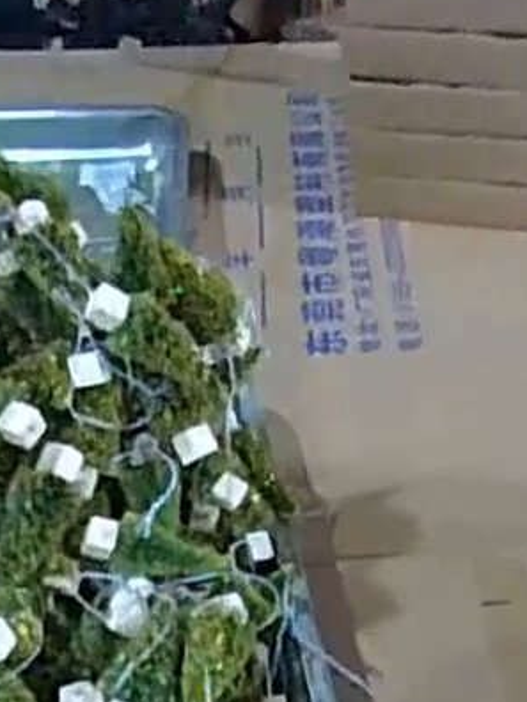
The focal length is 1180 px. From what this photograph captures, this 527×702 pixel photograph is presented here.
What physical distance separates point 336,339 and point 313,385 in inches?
1.69

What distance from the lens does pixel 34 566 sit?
56.1 cm

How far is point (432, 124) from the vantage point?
0.937m

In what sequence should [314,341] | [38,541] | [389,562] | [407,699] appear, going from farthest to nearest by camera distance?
[314,341]
[389,562]
[407,699]
[38,541]

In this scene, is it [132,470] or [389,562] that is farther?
[389,562]

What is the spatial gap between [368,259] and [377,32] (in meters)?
0.171

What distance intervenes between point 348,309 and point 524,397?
150 millimetres

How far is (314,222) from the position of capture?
99.3 centimetres

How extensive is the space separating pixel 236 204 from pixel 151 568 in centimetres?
49.9

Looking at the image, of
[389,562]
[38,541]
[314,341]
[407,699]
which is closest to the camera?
[38,541]

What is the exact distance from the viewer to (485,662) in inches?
25.25

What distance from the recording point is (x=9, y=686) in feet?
1.763

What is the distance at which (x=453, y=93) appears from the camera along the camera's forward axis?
924mm

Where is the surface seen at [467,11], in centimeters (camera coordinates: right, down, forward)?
(15.3, -25.3, 89.7)

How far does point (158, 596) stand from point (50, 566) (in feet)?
0.179

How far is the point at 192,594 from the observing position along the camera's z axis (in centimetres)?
58.1

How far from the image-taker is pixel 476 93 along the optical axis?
3.016 ft

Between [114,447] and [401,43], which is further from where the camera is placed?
[401,43]

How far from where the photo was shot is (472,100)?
92.2 cm

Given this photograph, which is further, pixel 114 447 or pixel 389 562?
pixel 389 562

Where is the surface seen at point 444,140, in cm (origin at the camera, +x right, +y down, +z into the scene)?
(14.4, -16.5, 93.9)

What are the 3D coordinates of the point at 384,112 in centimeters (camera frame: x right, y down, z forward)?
(9.5, -18.6, 93.8)

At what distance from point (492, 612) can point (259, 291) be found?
0.353 m
